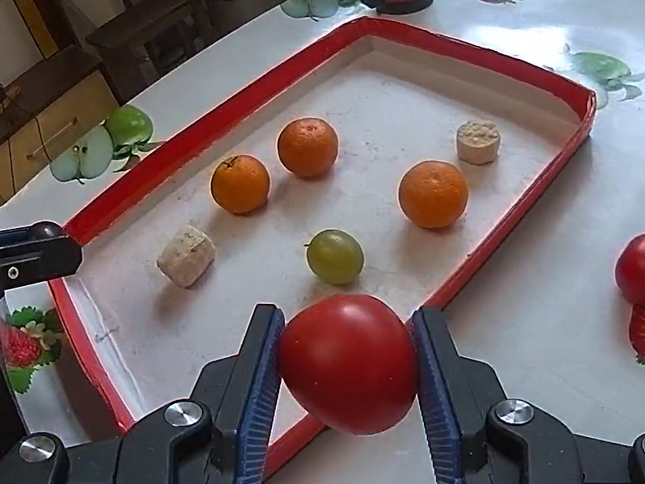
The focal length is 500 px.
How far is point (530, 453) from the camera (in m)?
0.063
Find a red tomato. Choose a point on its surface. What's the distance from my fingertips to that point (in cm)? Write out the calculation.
Where the fingertips would meet: at (348, 328), depth ≈ 12.9 cm
Red tomato: at (346, 359), depth ≈ 9.7 cm
Forward = object depth - fingertip depth = 9.7 - 12.9 = -3.2 cm
Right of the fingertips ≈ -0.1 cm
Down from the fingertips ≈ -0.3 cm
Total distance = sqrt(forward^2 + right^2 + down^2) = sqrt((-3.2)^2 + (-0.1)^2 + (-0.3)^2) = 3.2 cm
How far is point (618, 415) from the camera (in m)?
0.167
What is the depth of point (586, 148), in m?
0.273
